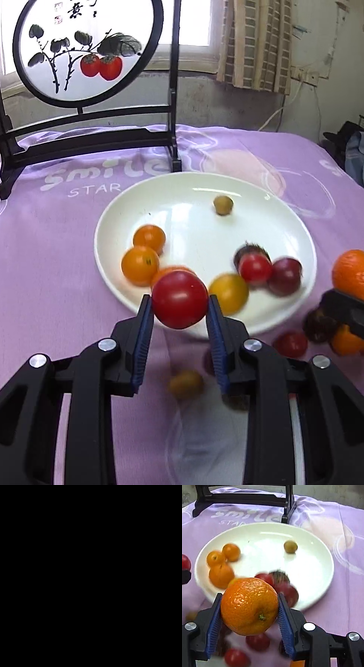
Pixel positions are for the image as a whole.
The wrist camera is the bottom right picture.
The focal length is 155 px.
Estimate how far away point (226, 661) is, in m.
0.155
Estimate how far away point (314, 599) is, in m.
0.192
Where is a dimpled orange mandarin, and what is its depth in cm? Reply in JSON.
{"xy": [249, 605], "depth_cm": 9.5}
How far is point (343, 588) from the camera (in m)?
0.235
